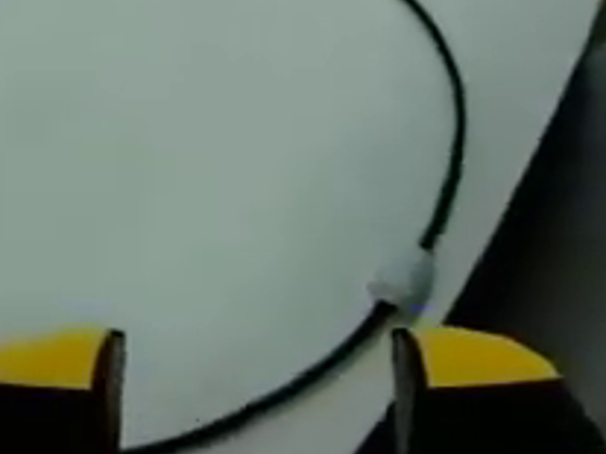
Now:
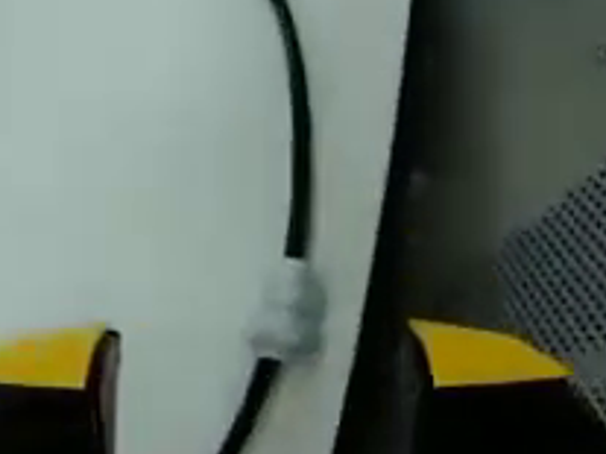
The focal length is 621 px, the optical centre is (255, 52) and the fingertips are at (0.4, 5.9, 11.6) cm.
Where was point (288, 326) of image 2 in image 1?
[407, 285]
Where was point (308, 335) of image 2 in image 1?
[419, 297]
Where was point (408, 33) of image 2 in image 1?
[544, 136]
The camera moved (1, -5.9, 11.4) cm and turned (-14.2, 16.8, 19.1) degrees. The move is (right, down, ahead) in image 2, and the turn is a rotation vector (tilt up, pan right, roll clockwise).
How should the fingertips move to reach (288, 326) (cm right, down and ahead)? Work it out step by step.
Match in image 1: (407, 285)
Lens distortion: significant, but it mostly cancels in the depth
Corrected for the turn = (407, 285) rotated by (14.2, -16.8, -19.1) degrees = (259, 90)
Disparity in y = 90 - 326 = -236 px
Pixels from centre = 90 - 52 = 38 px
Depth = (focal length * move down - pixels from centre * move ahead) / disparity = (621 * (-5.9) - 38 * 11.4) / (-236) = (-3663.9 - 433.2) / (-236) = -4097.1 / (-236) = 17.4 cm
Right of the camera: about 1.0 cm
Down from the camera: about 8.2 cm
From the fingertips = (right, down, depth) - fingertips = (1.0, 8.2, 17.4) - (0.4, 5.9, 11.6) = (0.6, 2.3, 5.8) cm
Is that point where the fingertips would close? no
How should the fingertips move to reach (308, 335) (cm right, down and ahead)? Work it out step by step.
Match in image 1: (419, 297)
Lens distortion: significant, but it mostly cancels in the depth
Corrected for the turn = (419, 297) rotated by (14.2, -16.8, -19.1) degrees = (272, 96)
Disparity in y = 96 - 335 = -239 px
Pixels from centre = 96 - 52 = 44 px
Depth = (focal length * move down - pixels from centre * move ahead) / disparity = (621 * (-5.9) - 44 * 11.4) / (-239) = (-3663.9 - 501.6) / (-239) = -4165.5 / (-239) = 17.4 cm
Right of the camera: about 1.6 cm
Down from the camera: about 8.6 cm
From the fingertips = (right, down, depth) - fingertips = (1.6, 8.6, 17.4) - (0.4, 5.9, 11.6) = (1.2, 2.7, 5.8) cm
Is that point where the fingertips would close? no
